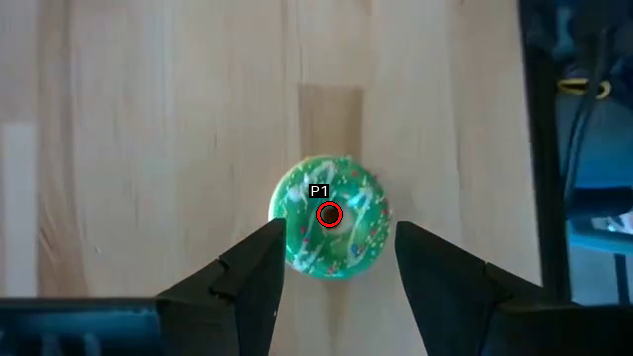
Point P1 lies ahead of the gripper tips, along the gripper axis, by 1.5 cm.
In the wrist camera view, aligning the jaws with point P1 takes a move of 0.6 cm left and 0.1 cm up.
